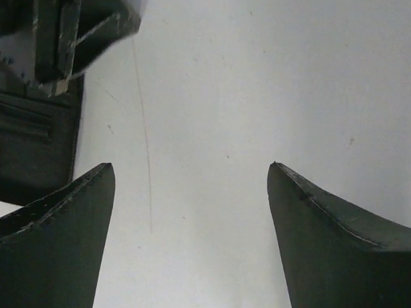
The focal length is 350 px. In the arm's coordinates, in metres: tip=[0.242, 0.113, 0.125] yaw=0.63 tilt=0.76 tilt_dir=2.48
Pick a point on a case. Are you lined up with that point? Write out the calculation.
Case: at (10, 158)
Where the gripper would land, going straight down: (229, 130)
Error right in the image ≈ -0.187 m
Error up in the image ≈ -0.029 m
Image right, in the arm's axes = (cos(yaw), sin(yaw)) = (cos(0.63), sin(0.63)) = (0.808, 0.589)
Image up, in the arm's axes = (-sin(yaw), cos(yaw)) = (-0.589, 0.808)
Move = error right × image right + error up × image up = -0.187 × (0.808, 0.589) + (-0.029) × (-0.589, 0.808) = (-0.134, -0.134) m
Target = tip + move = (0.242, 0.113) + (-0.134, -0.134) = (0.108, -0.021) m
Distance to move = √((-0.134)² + (-0.134)²) = 0.190 m
Lined up (within 0.02 m)? 0.190 ≥ 0.02, so no
